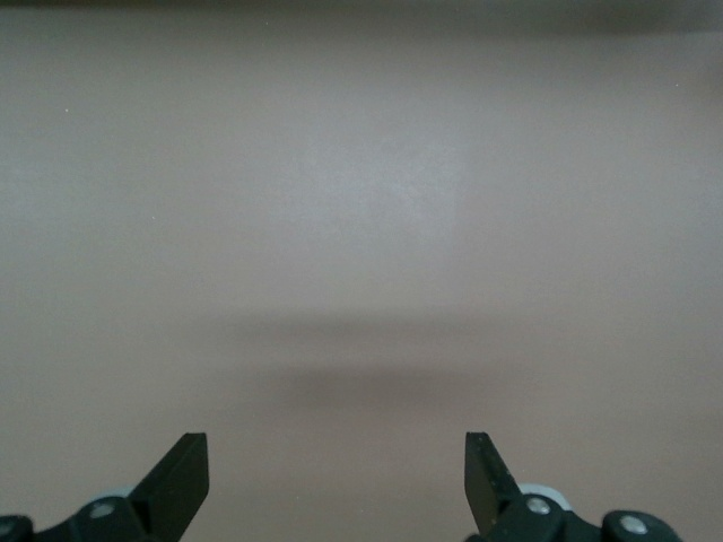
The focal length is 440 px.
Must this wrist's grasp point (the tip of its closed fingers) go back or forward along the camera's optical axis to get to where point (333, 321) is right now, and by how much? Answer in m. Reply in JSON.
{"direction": "forward", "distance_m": 0.395}

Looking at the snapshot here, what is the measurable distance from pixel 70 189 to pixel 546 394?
0.663m

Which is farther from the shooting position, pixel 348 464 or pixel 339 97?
pixel 348 464

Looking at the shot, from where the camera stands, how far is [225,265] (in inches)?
21.89

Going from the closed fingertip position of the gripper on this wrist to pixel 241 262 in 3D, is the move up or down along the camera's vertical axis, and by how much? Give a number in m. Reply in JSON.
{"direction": "up", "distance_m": 0.079}

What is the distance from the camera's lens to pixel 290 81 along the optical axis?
0.538 m

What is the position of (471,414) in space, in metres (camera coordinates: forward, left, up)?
(0.566, -0.138, -0.180)

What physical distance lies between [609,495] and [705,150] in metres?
0.457

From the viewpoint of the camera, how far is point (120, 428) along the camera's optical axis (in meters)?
0.574

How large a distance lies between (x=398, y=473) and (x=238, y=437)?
215mm

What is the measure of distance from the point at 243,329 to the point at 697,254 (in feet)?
1.915

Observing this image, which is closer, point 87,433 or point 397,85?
point 397,85

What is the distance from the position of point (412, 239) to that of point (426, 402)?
210 mm

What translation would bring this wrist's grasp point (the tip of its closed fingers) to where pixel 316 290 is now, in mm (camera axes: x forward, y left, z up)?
(393, 51, 43)

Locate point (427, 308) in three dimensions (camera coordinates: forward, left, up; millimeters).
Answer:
(557, -79, -42)

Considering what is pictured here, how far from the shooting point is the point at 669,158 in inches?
21.21

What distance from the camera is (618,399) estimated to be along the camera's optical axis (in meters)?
0.562

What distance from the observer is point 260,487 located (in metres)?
0.578

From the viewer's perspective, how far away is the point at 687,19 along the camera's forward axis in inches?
20.74

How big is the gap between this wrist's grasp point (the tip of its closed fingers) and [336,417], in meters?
0.423

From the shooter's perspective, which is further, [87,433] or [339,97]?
[87,433]

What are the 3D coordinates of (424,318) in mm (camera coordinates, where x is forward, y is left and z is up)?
(558, -75, -55)

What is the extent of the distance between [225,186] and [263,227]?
0.070 meters

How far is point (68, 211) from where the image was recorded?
1.815 feet

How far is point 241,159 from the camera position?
0.546m
